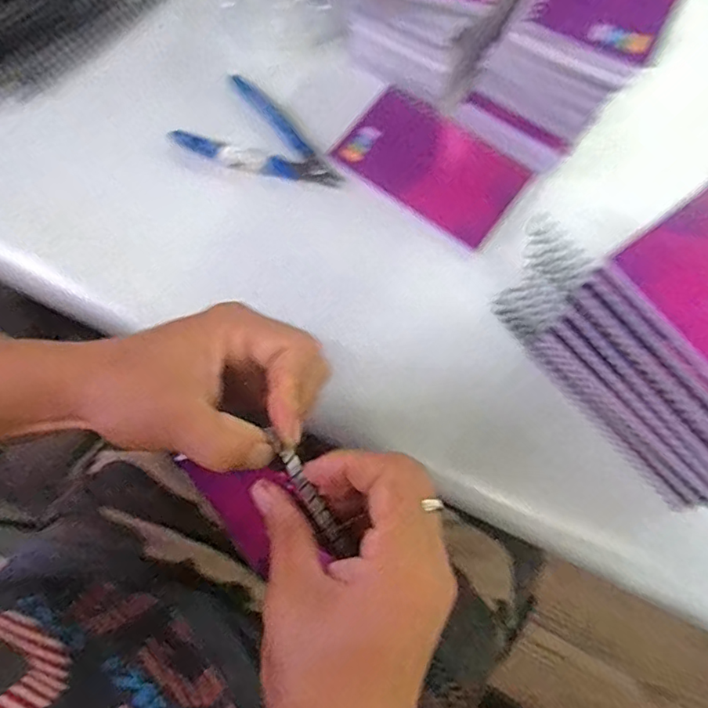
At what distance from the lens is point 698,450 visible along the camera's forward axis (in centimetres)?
27.6

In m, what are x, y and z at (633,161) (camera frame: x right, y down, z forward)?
(0.197, -0.135, 0.387)

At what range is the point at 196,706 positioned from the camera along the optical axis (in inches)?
11.03

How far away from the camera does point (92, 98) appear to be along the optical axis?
1.357 feet

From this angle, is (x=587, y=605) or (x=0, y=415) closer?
(x=0, y=415)

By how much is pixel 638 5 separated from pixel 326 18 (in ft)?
0.690

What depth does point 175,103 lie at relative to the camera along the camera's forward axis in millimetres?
406

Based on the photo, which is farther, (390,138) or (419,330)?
(390,138)

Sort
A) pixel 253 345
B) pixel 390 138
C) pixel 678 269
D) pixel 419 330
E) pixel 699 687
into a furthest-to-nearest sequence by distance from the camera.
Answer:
pixel 699 687
pixel 390 138
pixel 419 330
pixel 678 269
pixel 253 345

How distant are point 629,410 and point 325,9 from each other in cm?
35.0

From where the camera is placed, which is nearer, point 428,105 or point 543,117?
point 543,117

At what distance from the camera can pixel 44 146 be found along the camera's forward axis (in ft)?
1.330

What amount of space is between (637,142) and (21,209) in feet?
1.447

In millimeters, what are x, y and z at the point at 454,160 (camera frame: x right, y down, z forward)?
(72, -139, 394)

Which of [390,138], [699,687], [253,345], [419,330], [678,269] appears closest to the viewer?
[253,345]

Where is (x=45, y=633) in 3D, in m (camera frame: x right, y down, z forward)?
(-0.145, 0.131, 0.257)

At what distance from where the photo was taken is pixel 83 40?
1.418 ft

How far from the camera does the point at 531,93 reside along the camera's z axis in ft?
1.180

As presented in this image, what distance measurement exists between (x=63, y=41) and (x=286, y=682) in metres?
0.476

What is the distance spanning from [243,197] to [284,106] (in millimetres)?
87

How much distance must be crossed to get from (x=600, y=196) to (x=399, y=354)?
18.5cm

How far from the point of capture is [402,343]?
1.176 ft

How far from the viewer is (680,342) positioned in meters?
0.256
